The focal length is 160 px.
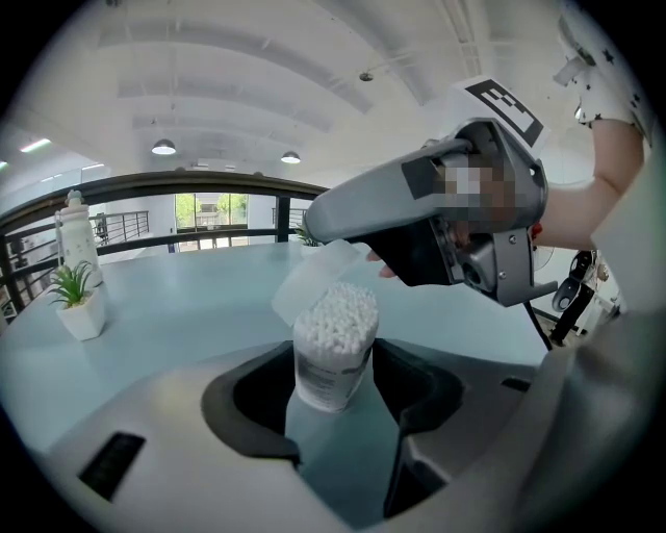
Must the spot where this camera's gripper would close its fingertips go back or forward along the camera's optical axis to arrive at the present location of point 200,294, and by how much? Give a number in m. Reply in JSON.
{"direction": "forward", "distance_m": 0.092}

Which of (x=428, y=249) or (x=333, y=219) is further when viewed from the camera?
(x=428, y=249)

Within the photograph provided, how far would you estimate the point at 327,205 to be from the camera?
83 millimetres

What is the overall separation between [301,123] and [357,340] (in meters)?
5.444

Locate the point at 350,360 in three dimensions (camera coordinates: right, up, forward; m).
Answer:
(0.008, -0.046, 0.070)

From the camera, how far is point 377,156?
10.707 ft

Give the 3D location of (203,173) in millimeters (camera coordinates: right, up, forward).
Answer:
(-452, 323, 404)

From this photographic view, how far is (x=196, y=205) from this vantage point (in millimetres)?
4504

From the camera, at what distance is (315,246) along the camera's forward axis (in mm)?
398

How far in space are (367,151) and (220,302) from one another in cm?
443.0

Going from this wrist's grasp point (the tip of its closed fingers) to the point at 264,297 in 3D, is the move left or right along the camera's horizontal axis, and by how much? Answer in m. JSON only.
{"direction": "left", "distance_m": 0.113}

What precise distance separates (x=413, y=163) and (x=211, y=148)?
6720mm

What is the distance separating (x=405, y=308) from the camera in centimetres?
23.5

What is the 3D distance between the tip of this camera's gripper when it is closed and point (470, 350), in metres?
0.176

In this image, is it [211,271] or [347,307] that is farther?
[211,271]

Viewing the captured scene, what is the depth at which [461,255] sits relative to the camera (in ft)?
0.306

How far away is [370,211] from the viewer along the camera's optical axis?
0.252 feet

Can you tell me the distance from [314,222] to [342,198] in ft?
0.070

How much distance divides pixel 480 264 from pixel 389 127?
14.564 feet

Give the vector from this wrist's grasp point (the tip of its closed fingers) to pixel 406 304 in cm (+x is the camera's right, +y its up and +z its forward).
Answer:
(11.5, -1.2, 13.8)

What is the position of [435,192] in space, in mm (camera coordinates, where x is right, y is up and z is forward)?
(49, 36, 64)

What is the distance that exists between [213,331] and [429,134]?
417.0 cm

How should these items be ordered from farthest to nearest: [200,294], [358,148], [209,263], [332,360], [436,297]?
[358,148] > [209,263] > [436,297] > [200,294] > [332,360]

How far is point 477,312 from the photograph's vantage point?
0.230m

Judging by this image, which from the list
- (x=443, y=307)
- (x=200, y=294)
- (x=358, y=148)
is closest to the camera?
(x=200, y=294)

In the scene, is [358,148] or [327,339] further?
[358,148]

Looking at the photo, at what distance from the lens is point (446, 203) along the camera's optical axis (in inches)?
2.55
